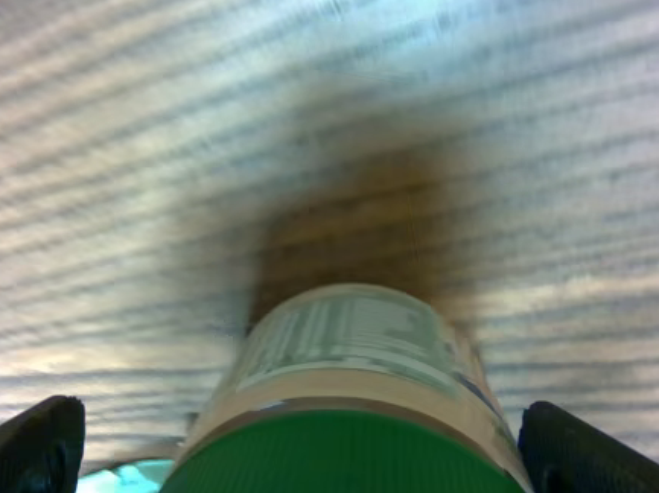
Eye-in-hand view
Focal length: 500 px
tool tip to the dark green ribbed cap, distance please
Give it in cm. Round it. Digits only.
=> 3
